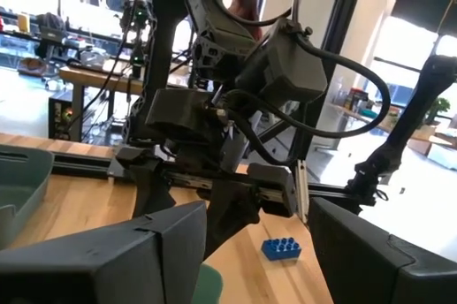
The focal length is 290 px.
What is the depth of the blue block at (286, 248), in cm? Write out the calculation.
Real span ≈ 6.7 cm
Edges: (263, 251), (299, 247)
Apparent span = √((299 - 263)² + (251 - 247)²) = 36 px
Distance = focal length × real span / apparent span = 290 × 6.7 / 36 = 54.0 cm
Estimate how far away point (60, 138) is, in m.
2.200
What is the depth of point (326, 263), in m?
0.088
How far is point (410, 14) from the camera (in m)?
4.335
